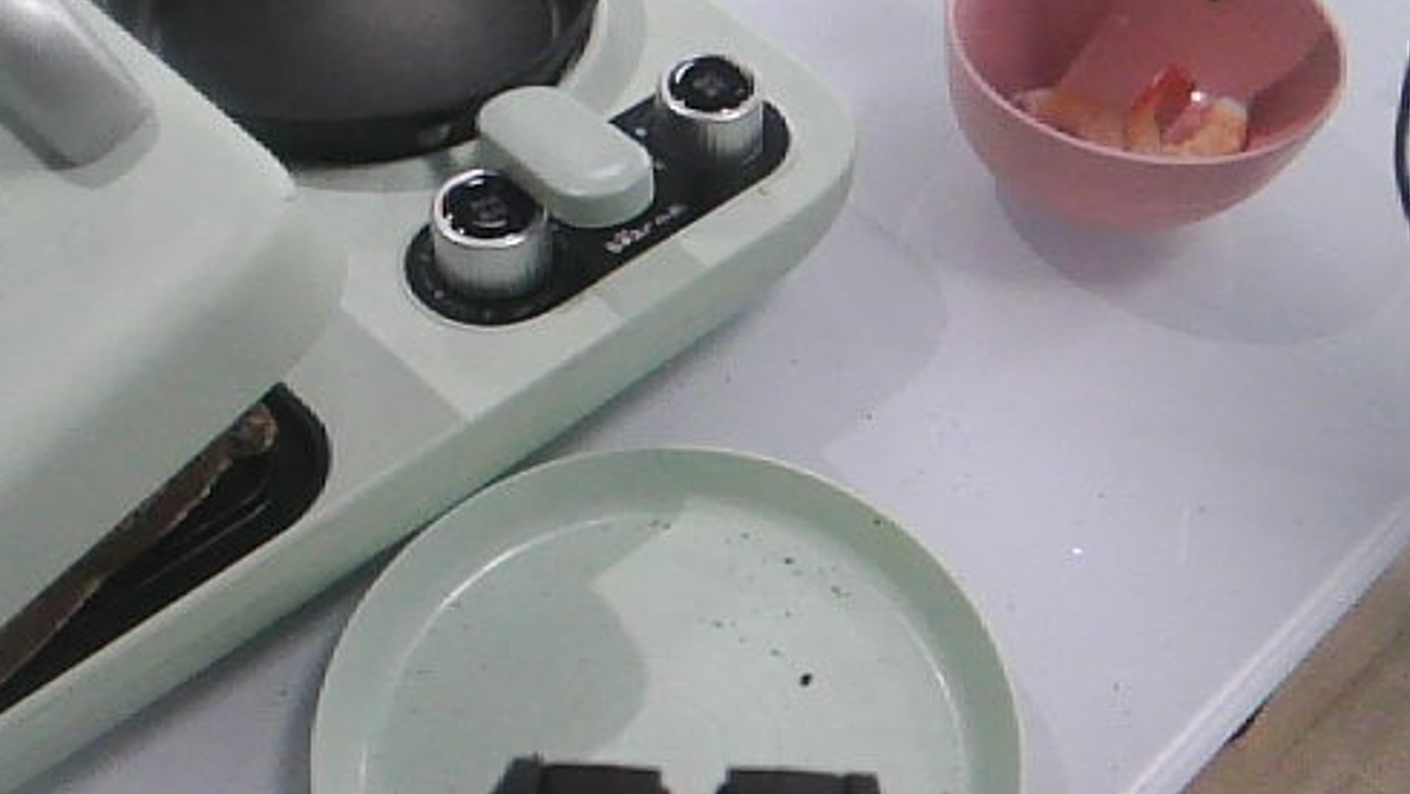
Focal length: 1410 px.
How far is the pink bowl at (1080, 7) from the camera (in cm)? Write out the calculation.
Physical size ≈ 13.4 cm
Edge pixels: (948, 76), (1342, 76)
Size in the image = 1342 − 948 = 394 px
Distance = focal length × physical size ÷ size in the image = 1410 × 13.4 ÷ 394 = 48.0 cm
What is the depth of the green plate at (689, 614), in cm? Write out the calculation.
Physical size ≈ 18.2 cm
Edge pixels: (324, 685), (1011, 695)
Size in the image = √((1011 − 324)² + (695 − 685)²) = 687 px
Distance = focal length × physical size ÷ size in the image = 1410 × 18.2 ÷ 687 = 37.4 cm
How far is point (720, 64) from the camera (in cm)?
43.0
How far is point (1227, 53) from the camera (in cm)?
52.0
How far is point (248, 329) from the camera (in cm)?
30.4
